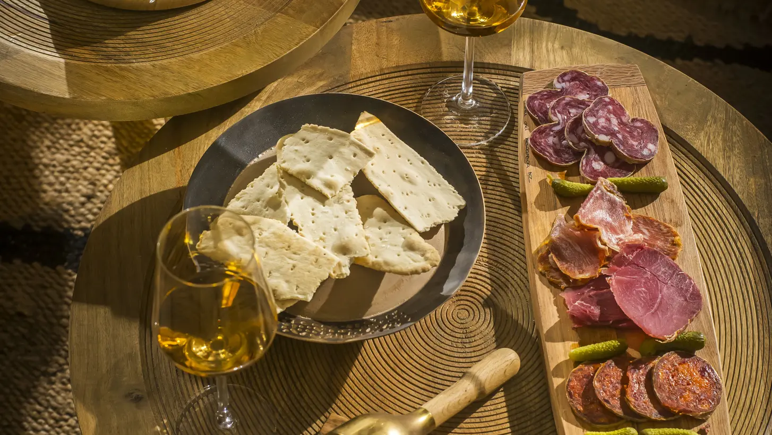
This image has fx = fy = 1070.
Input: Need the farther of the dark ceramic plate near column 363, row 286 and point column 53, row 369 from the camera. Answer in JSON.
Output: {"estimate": "point column 53, row 369"}
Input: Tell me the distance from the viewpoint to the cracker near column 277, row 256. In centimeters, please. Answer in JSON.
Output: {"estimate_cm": 82.6}
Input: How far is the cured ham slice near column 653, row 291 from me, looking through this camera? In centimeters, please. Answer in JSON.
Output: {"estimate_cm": 84.5}
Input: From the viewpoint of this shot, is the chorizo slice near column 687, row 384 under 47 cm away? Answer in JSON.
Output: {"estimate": false}
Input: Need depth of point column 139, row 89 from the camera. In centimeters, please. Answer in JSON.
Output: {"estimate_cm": 93.2}
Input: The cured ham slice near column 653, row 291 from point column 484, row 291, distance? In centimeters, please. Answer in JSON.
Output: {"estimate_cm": 14.3}
